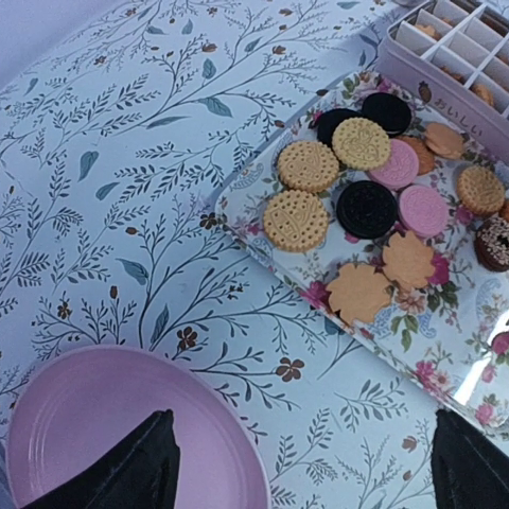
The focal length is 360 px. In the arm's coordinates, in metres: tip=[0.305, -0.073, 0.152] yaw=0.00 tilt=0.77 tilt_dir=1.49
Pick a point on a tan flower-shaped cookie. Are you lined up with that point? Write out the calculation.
Tan flower-shaped cookie: pixel (360, 294)
Where the gripper would land, going straight down: (287, 393)
Offset right in the image ≈ 0.048 m
Offset up in the image ≈ 0.068 m
Image right, in the arm's axes = (cos(yaw), sin(yaw)) = (cos(0.00), sin(0.00)) = (1.000, 0.000)
Image up, in the arm's axes = (-sin(yaw), cos(yaw)) = (0.000, 1.000)
Move = offset right × image right + offset up × image up = 0.048 × (1.000, 0.000) + 0.068 × (0.000, 1.000) = (0.048, 0.068) m
Goal = tip + move = (0.305, -0.073) + (0.048, 0.068) = (0.353, -0.005) m
Length of the move = √(0.048² + 0.068²) = 0.083 m
Lined up (within 0.02 m)? 0.083 ≥ 0.02, so no
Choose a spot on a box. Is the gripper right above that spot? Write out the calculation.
Box: pixel (468, 48)
Where the gripper would land, going straight down: (287, 393)
Offset right in the image ≈ 0.177 m
Offset up in the image ≈ 0.314 m
Image right, in the arm's axes = (cos(yaw), sin(yaw)) = (cos(0.00), sin(0.00)) = (1.000, 0.000)
Image up, in the arm's axes = (-sin(yaw), cos(yaw)) = (0.000, 1.000)
Move = offset right × image right + offset up × image up = 0.177 × (1.000, 0.000) + 0.314 × (0.000, 1.000) = (0.177, 0.314) m
Goal = tip + move = (0.305, -0.073) + (0.177, 0.314) = (0.482, 0.241) m
Length of the move = √(0.177² + 0.314²) = 0.360 m
Lined up (within 0.02 m)? 0.360 ≥ 0.02, so no
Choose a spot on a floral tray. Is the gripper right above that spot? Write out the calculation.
Floral tray: pixel (441, 333)
Where the gripper would land, going straight down: (287, 393)
Offset right in the image ≈ 0.115 m
Offset up in the image ≈ 0.040 m
Image right, in the arm's axes = (cos(yaw), sin(yaw)) = (cos(0.00), sin(0.00)) = (1.000, 0.000)
Image up, in the arm's axes = (-sin(yaw), cos(yaw)) = (0.000, 1.000)
Move = offset right × image right + offset up × image up = 0.115 × (1.000, 0.000) + 0.040 × (0.000, 1.000) = (0.115, 0.040) m
Goal = tip + move = (0.305, -0.073) + (0.115, 0.040) = (0.420, -0.033) m
Length of the move = √(0.115² + 0.040²) = 0.122 m
Lined up (within 0.02 m)? 0.122 ≥ 0.02, so no
